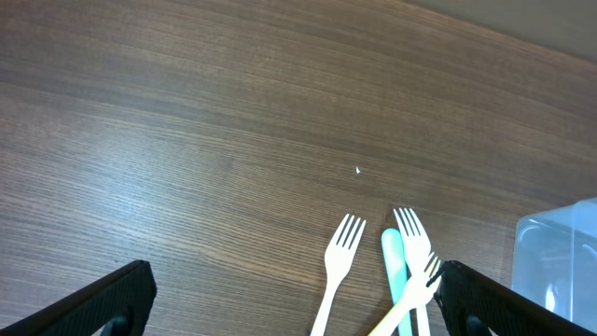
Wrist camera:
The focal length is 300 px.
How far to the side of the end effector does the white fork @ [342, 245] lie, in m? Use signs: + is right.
0.043
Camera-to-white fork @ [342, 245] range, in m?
0.292
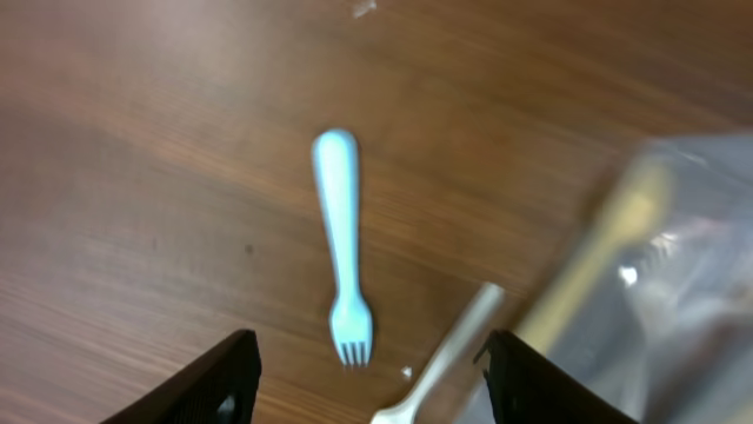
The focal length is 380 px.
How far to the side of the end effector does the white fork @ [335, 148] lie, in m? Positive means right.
-0.024
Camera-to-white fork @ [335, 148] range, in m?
0.230
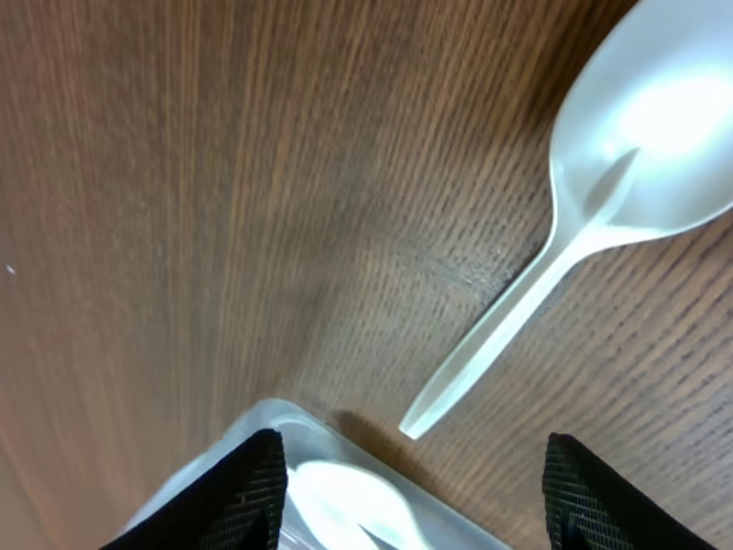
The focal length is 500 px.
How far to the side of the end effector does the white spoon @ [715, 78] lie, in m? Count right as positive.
0.053
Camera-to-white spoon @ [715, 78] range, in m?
0.087
